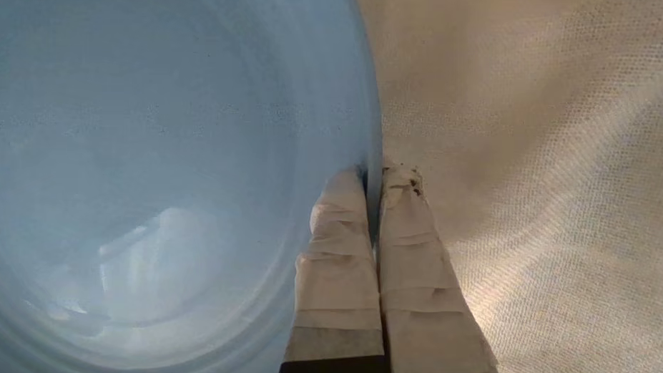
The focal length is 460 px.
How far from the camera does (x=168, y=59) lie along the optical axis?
182 mm

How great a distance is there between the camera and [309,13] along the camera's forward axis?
0.149 m

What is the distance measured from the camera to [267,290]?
181mm

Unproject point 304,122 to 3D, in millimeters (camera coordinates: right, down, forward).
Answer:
(-10, -23, 165)

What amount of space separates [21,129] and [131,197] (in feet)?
0.175

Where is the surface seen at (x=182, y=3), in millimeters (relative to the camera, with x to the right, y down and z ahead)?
(-56, -69, 175)

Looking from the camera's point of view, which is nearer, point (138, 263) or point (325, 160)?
point (325, 160)

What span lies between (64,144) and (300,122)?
0.346 ft

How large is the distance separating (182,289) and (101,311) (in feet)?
0.125

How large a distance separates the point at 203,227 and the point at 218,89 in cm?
5.6

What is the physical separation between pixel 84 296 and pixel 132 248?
0.101 ft

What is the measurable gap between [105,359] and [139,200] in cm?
6.8

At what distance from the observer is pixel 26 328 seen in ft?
0.630

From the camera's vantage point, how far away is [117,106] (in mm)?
189

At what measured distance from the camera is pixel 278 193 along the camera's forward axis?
6.98 inches

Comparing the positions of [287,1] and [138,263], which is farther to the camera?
[138,263]

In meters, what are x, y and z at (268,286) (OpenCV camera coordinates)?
(-0.025, 0.039, 0.181)

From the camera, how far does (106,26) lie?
18.2 centimetres

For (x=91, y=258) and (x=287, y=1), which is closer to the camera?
(x=287, y=1)

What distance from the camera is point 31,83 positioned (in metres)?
0.188

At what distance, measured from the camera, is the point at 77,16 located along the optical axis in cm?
18.1
